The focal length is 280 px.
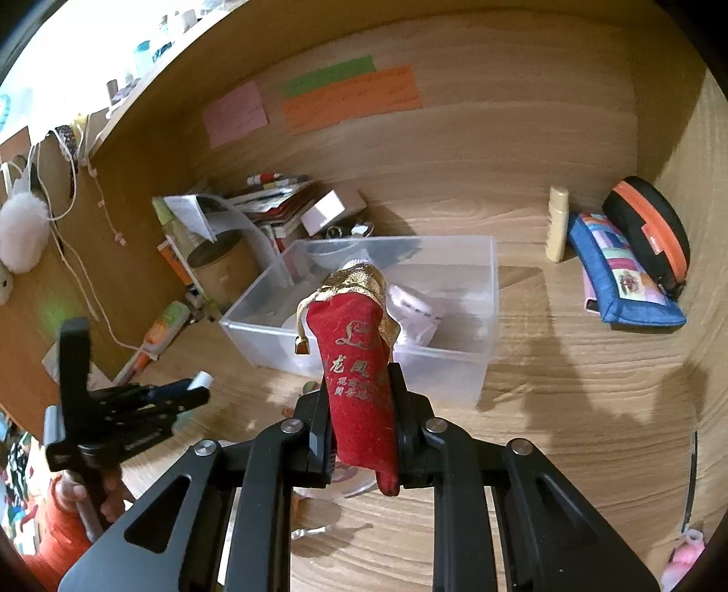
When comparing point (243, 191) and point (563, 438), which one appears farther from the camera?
point (243, 191)

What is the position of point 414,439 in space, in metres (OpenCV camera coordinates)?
(0.015, 0.038, 0.071)

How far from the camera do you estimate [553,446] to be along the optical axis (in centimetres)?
15.9

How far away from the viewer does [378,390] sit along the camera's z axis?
0.274 feet

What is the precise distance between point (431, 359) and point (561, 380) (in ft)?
0.447

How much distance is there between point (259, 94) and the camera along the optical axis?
33.7 centimetres

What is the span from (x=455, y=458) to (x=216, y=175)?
58.7 cm

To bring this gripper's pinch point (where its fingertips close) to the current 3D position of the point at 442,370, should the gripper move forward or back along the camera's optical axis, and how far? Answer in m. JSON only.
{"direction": "forward", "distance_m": 0.062}

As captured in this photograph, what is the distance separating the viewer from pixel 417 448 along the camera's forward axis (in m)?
0.070

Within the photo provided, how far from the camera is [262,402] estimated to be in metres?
0.272

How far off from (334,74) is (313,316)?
1.208 ft

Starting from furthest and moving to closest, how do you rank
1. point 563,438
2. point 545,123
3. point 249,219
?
point 249,219
point 545,123
point 563,438

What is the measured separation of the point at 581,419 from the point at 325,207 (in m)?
0.383

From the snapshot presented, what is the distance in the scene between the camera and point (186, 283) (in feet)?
1.566

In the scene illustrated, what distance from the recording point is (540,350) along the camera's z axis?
23.1 cm

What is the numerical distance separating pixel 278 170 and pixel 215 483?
47.2 cm

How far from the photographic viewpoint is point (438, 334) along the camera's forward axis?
28.7 cm

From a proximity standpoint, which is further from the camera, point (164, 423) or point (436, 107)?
point (436, 107)

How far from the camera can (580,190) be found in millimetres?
277

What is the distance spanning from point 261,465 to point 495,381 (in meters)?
0.223

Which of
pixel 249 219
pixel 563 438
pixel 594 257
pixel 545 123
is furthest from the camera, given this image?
pixel 249 219

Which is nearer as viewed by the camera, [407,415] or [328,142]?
[407,415]

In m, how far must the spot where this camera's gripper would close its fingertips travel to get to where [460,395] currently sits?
0.119

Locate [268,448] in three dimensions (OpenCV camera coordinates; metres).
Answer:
(-0.024, 0.038, 0.064)

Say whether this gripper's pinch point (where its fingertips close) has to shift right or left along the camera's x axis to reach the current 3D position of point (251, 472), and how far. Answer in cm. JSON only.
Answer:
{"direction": "left", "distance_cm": 2.7}

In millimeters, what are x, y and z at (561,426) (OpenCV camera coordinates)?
(164, 100, 168)

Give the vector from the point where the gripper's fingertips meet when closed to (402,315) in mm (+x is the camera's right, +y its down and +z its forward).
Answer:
(34, -26, 104)
